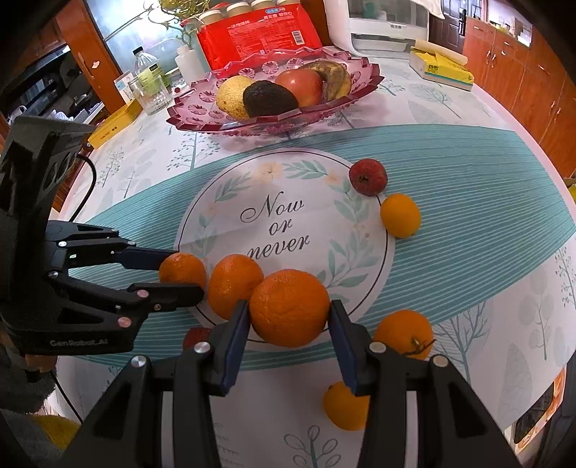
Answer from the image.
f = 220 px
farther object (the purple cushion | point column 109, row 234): No purple cushion in this image.
the red lychee-like fruit at column 368, row 177 depth (from camera): 167 mm.
point column 108, row 318 depth estimate: 76 mm.
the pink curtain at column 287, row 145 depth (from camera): Not found.
pixel of the small yellow-orange fruit: column 400, row 214
the avocado camera distance: 186 mm.
